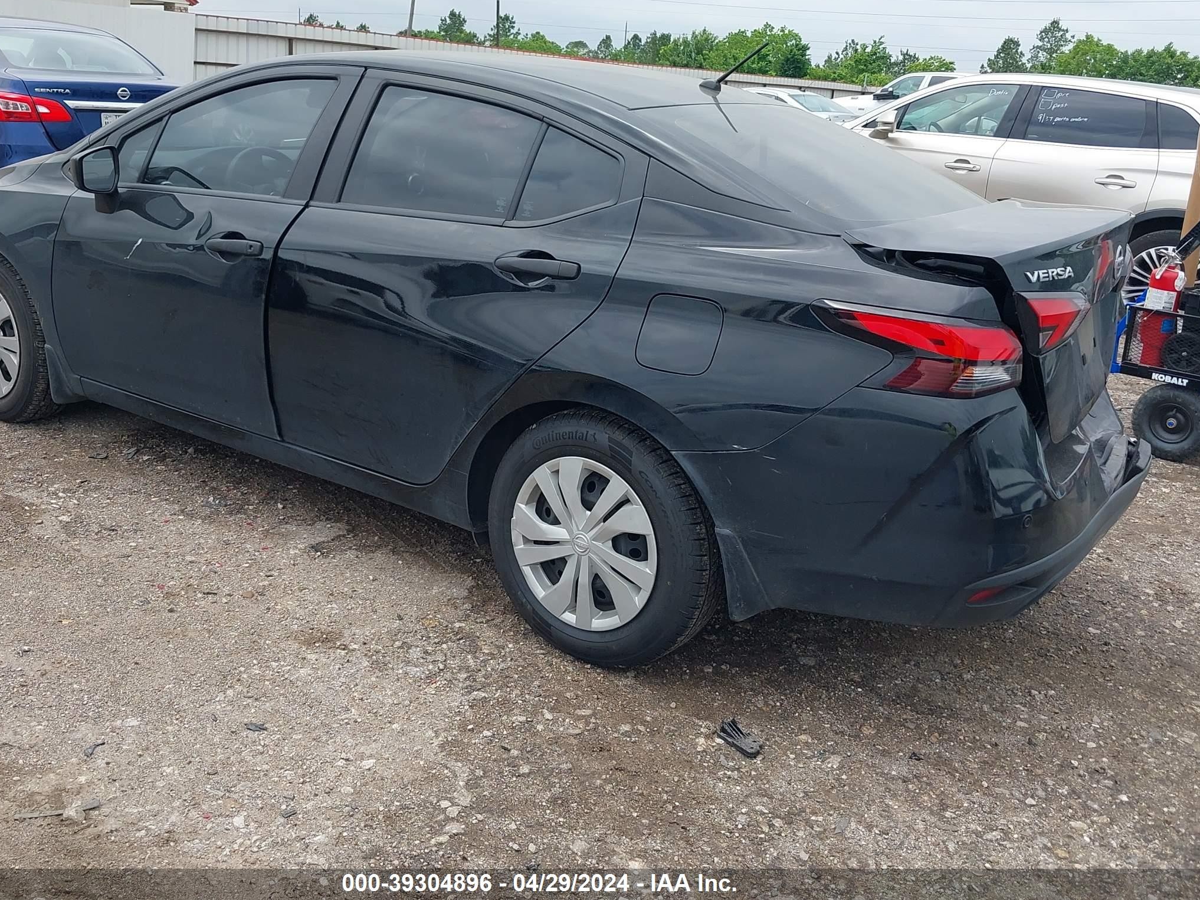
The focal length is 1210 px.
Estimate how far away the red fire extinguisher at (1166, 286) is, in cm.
553.5
